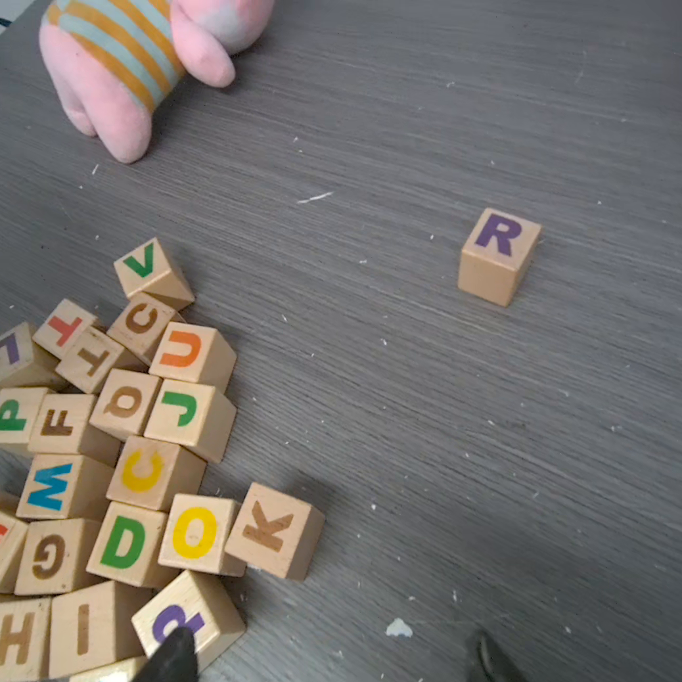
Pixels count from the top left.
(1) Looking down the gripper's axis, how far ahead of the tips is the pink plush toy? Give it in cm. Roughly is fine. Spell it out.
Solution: twenty-nine centimetres
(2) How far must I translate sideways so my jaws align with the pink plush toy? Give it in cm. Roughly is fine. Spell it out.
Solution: left sixteen centimetres
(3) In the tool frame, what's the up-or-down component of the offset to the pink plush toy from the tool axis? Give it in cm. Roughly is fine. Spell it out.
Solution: up fifteen centimetres
